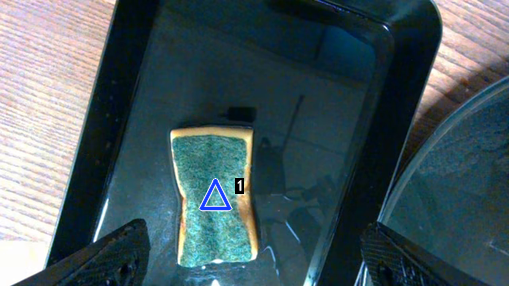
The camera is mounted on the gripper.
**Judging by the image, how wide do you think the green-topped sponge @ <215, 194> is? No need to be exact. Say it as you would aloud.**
Forty-five millimetres.

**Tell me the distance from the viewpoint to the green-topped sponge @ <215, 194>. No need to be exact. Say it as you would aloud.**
One hundred sixty-six millimetres.

